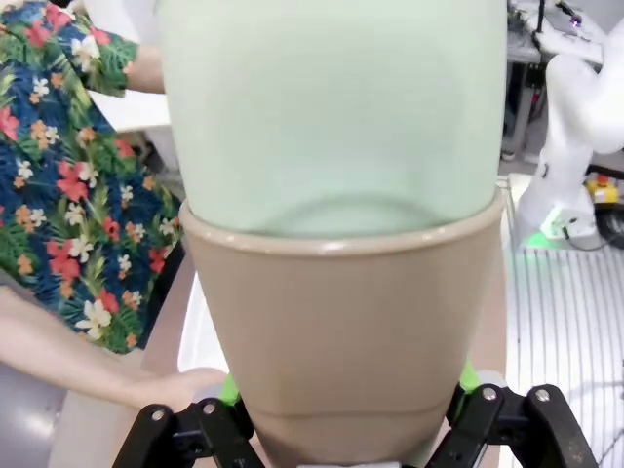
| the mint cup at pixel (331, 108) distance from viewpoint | 5cm |
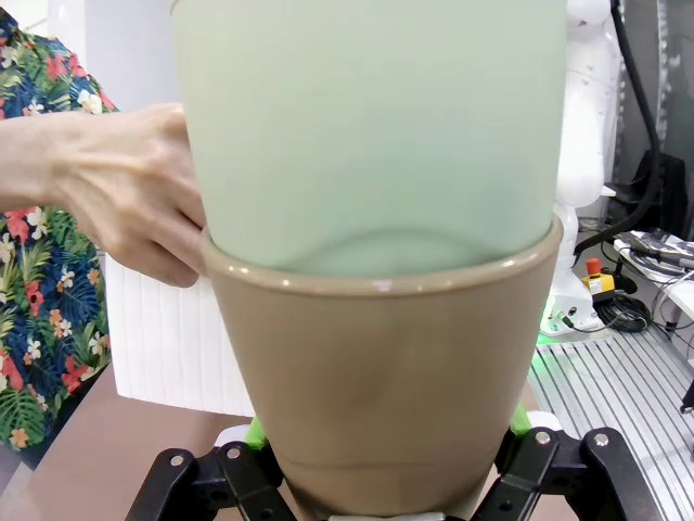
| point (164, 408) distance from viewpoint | 44cm |
